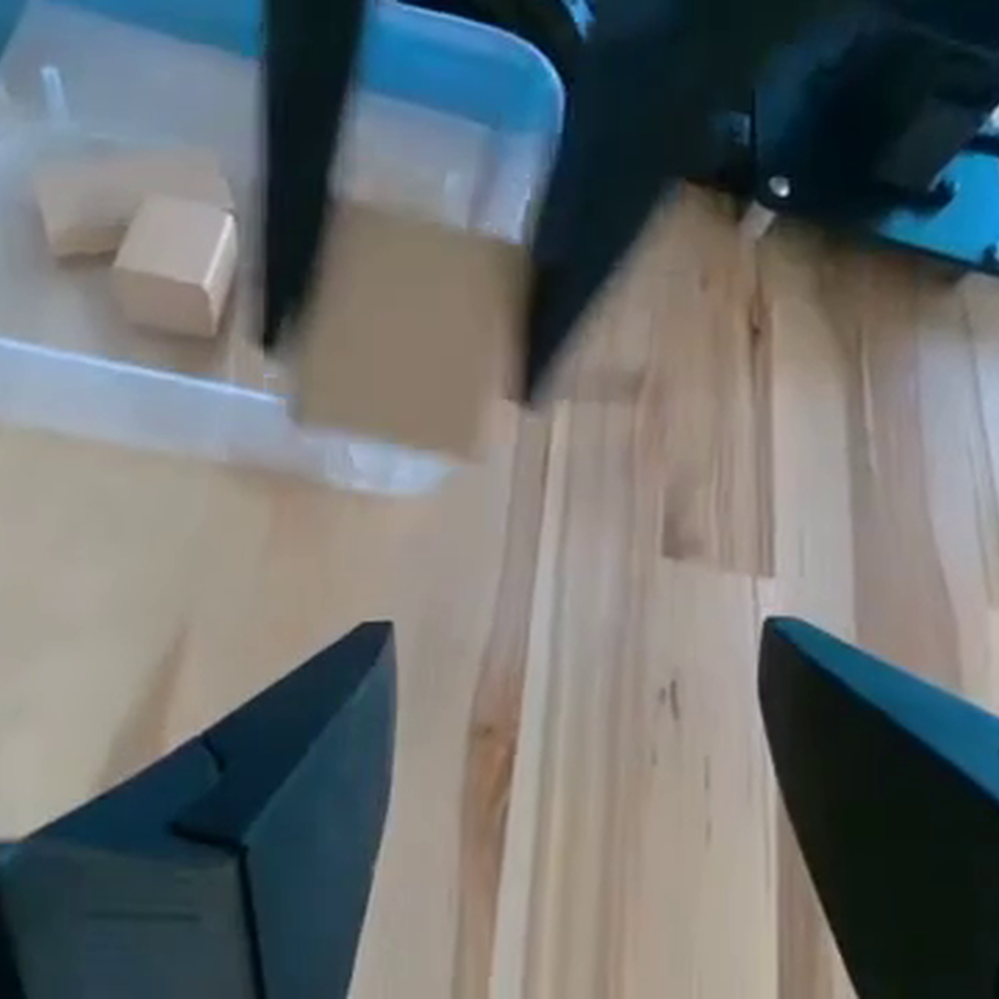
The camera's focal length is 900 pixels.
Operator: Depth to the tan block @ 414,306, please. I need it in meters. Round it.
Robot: 0.12 m.
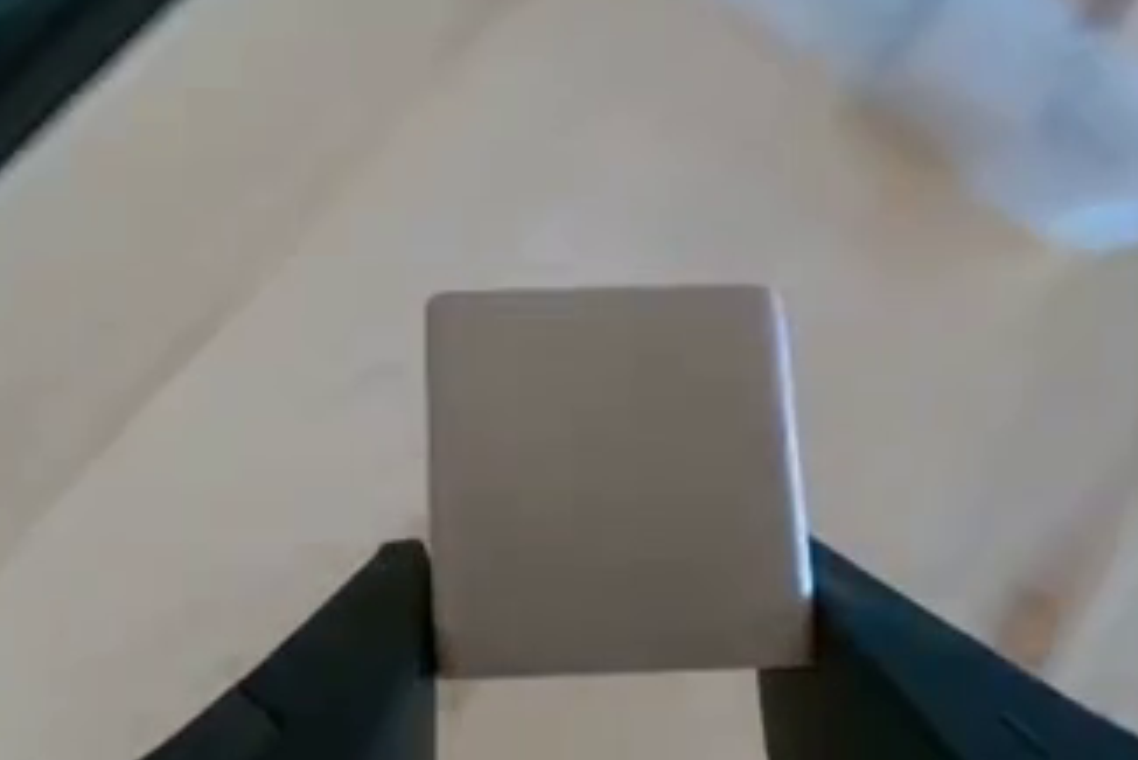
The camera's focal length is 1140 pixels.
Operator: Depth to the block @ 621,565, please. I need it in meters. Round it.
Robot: 0.09 m.
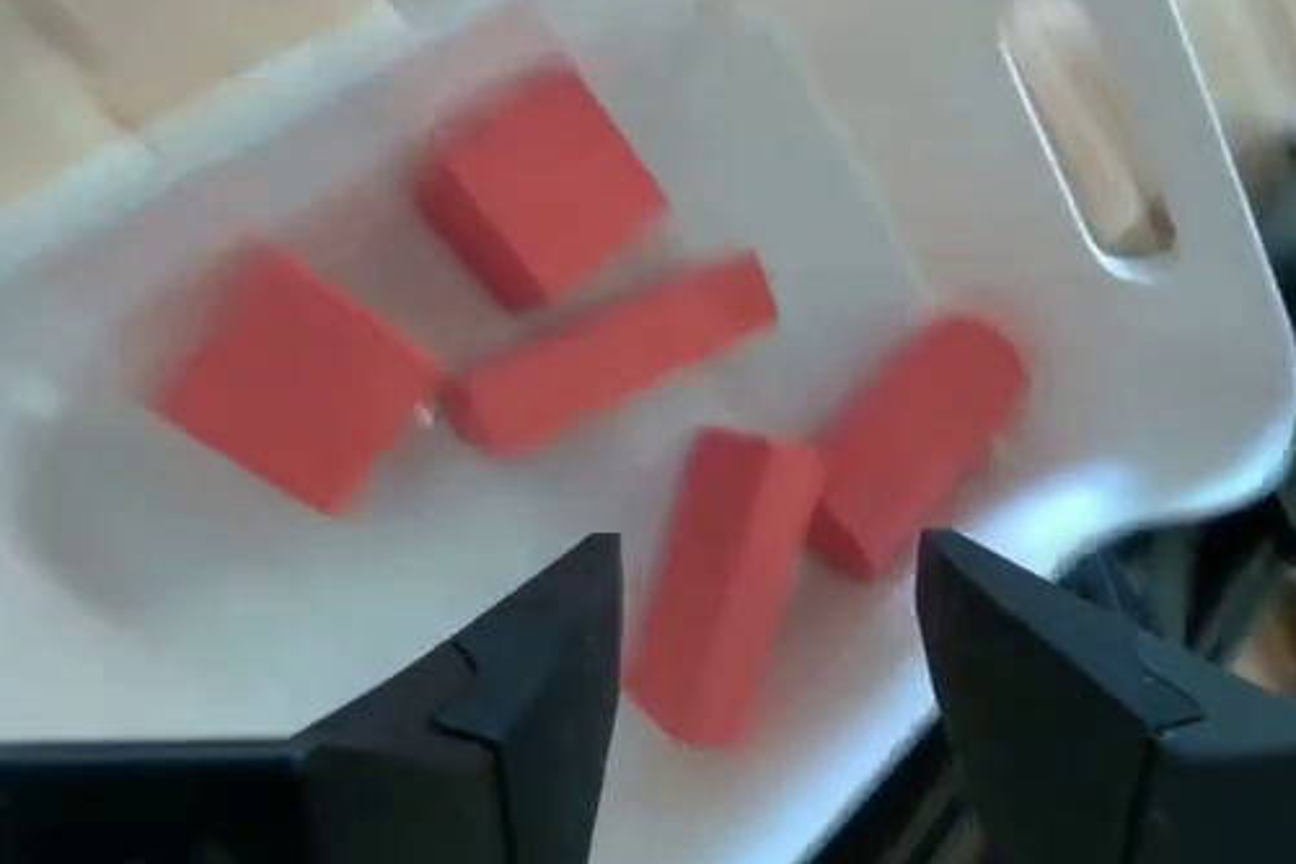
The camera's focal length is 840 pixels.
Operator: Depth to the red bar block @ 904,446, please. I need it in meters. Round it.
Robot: 0.19 m.
